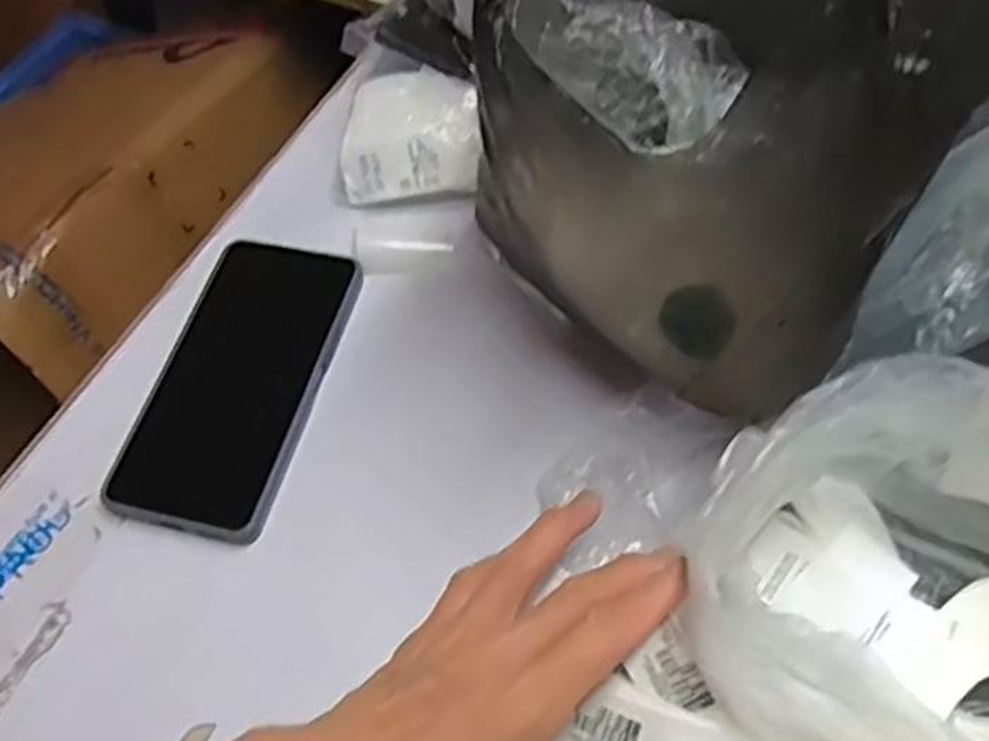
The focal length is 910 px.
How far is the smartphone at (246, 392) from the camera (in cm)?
44.2
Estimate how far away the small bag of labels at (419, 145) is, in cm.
50.4
